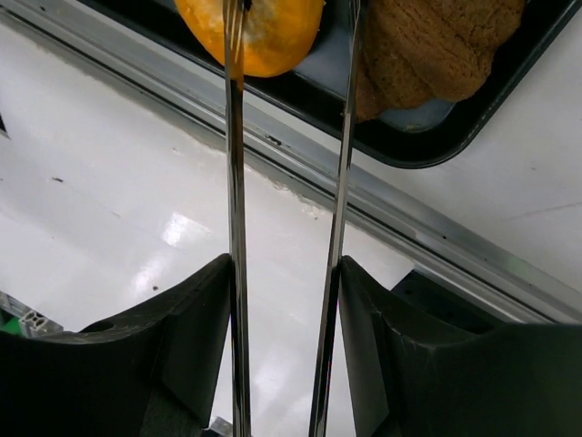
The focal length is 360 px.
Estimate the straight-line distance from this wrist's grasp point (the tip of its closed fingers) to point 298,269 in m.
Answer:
0.188

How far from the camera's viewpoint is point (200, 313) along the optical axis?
101 mm

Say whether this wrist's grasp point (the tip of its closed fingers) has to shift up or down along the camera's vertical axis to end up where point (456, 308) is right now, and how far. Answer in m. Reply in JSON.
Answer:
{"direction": "down", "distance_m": 0.058}

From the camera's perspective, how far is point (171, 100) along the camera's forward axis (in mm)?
290

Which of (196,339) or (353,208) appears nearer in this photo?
(196,339)

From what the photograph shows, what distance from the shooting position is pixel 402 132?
233mm

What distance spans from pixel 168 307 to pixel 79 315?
0.607m

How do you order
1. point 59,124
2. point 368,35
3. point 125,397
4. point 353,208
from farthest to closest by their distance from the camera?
point 59,124 > point 353,208 > point 368,35 > point 125,397

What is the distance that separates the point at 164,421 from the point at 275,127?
0.218m

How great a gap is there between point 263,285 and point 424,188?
19.3 centimetres

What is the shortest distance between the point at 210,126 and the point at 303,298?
186mm

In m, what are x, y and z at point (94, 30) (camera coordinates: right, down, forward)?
(-0.161, -0.145, 0.277)

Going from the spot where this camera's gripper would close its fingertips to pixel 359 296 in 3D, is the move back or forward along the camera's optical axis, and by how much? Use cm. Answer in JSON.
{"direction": "back", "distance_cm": 5.1}

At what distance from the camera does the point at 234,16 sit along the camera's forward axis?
0.190 m

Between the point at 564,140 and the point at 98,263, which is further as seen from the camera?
the point at 98,263

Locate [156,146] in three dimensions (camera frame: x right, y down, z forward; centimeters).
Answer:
(-12.3, -6.0, 30.8)

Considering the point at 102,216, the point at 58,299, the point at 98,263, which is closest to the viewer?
the point at 102,216

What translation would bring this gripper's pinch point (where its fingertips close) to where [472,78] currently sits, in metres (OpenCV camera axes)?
(0.088, -0.084, 0.019)

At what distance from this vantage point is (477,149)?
226mm

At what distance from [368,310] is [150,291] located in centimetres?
43.2

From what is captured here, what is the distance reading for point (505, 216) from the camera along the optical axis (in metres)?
0.246

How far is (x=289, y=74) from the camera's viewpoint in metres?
0.236

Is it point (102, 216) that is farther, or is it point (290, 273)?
point (102, 216)

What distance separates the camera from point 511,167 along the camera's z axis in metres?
0.225

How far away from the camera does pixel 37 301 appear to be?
0.604 metres

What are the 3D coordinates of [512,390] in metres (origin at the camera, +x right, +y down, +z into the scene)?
(0.020, 0.017, 0.034)
